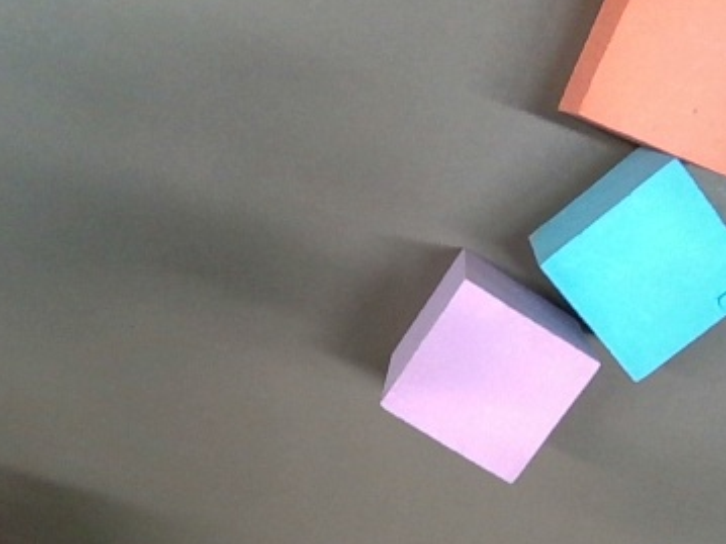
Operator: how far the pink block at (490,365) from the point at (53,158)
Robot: 8.2 inches
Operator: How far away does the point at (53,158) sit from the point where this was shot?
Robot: 13.8 inches
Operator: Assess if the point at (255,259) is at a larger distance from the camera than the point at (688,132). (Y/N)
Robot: Y
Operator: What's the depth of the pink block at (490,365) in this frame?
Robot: 11.2 inches
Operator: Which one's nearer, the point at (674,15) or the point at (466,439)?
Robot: the point at (674,15)
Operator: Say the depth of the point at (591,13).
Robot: 12.3 inches
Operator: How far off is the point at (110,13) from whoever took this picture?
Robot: 13.2 inches
